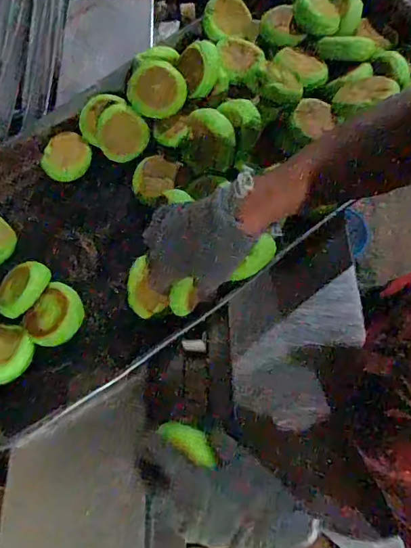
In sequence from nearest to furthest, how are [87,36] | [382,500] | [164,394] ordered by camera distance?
[382,500]
[164,394]
[87,36]

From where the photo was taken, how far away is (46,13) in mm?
741

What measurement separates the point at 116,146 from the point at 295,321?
0.355 metres

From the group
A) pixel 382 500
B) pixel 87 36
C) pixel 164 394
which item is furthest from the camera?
pixel 87 36

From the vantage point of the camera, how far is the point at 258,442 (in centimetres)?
54.4

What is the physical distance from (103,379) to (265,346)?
0.211m

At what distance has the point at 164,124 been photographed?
2.099ft

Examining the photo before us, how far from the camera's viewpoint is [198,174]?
2.018 ft

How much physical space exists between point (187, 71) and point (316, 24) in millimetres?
247

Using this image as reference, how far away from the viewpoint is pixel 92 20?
0.779m

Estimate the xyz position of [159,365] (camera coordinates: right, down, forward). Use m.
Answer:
(-0.059, 0.110, 0.584)

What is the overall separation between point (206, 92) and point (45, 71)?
294mm

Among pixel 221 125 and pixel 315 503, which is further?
pixel 221 125

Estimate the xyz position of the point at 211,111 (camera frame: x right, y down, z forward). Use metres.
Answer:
(0.007, -0.214, 0.574)

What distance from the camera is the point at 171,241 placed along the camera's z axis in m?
0.547

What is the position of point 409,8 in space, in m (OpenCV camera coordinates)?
(0.319, -0.419, 0.688)

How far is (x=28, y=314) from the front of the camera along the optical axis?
590 millimetres

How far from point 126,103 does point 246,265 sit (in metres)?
0.300

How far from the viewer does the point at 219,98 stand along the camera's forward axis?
63.4cm

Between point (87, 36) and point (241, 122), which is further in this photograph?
point (87, 36)

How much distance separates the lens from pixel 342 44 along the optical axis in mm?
641

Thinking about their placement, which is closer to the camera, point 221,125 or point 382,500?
point 382,500

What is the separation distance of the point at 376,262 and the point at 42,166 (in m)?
0.485
